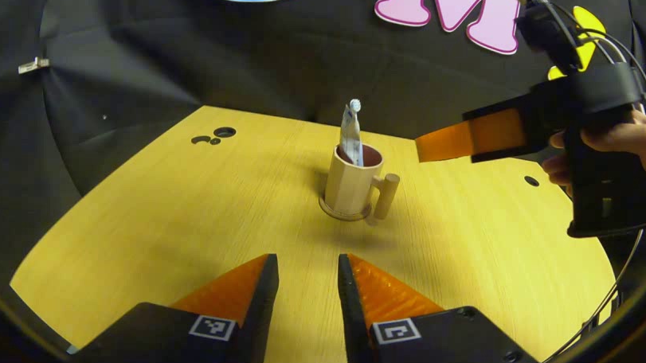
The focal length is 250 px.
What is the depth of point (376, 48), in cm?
50.1
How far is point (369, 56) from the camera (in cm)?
51.8
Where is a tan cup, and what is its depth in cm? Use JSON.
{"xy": [351, 181], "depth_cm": 35.1}
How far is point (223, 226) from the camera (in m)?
0.335
